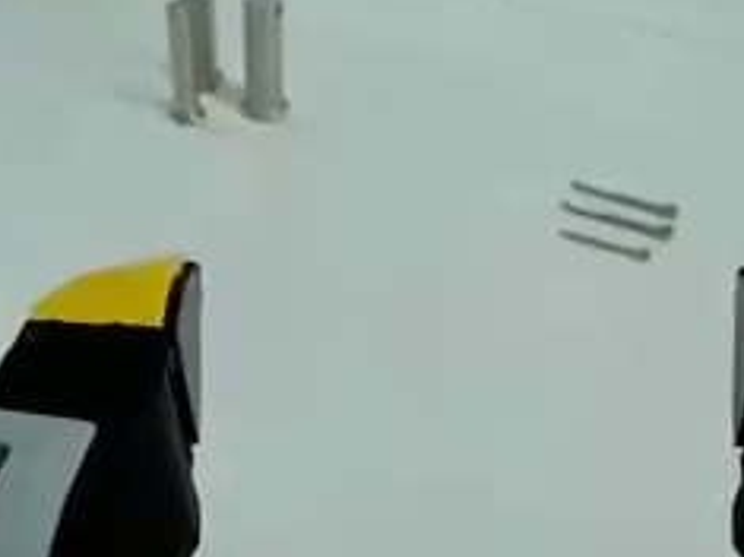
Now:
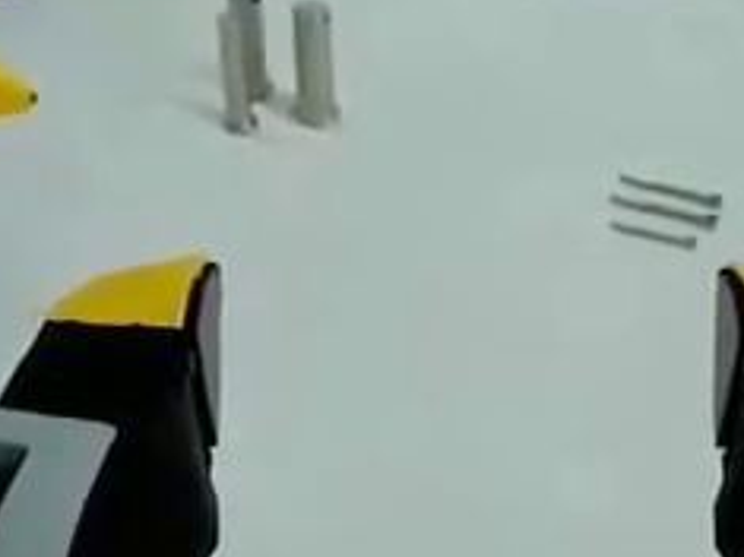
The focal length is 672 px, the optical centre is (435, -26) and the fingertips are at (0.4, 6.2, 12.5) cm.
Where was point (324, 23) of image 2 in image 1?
[276, 16]
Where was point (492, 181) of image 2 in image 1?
[445, 184]
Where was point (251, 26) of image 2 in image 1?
[201, 16]
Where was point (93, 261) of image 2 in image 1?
[60, 259]
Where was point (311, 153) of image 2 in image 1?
[263, 147]
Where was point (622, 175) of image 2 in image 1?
[575, 182]
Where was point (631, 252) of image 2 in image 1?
[586, 261]
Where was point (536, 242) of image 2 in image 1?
[488, 248]
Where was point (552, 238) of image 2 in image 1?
[504, 245]
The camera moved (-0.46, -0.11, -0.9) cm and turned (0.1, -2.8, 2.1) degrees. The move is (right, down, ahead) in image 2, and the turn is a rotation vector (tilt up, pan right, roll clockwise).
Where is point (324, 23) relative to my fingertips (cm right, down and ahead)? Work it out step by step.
Match in image 1: (276, 16)
Lens distortion: too large to triangulate
Estimated depth ≈ 33.2 cm
Right of the camera = (x - centre x) · depth / focal length = (324 - 435) · 33.2 / 672 = -5.5 cm
Down from the camera = (y - centre y) · depth / focal length = (23 - (-26)) · 33.2 / 672 = 2.4 cm
Offset = (right, down, depth) - fingertips = (-5.5, 2.4, 33.2) - (0.4, 6.2, 12.5) = (-5.9, -3.8, 20.7) cm
Would the fingertips close on that exact spot? no
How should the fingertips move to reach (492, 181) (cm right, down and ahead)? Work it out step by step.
Match in image 1: (445, 184)
Lens distortion: small
Without the rotation = (445, 184) rotated by (-0.1, 2.8, -2.1) degrees = (486, 185)
Parallax in x = 486 - 492 = -6 px, too small to triangulate
Estimated depth ≈ 30.8 cm
Right of the camera ≈ 2.7 cm
Down from the camera ≈ 9.9 cm
Offset = (right, down, depth) - fingertips = (2.7, 9.9, 30.8) - (0.4, 6.2, 12.5) = (2.3, 3.7, 18.3) cm
Would the fingertips close on that exact spot? no
